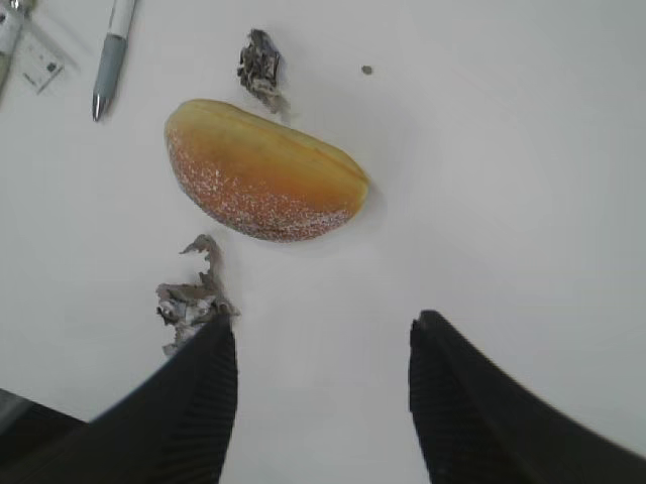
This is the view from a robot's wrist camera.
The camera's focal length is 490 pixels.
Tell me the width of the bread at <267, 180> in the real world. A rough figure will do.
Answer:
6 cm
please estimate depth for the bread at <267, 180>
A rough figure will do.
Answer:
24 cm
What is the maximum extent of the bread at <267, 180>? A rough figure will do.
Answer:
11 cm
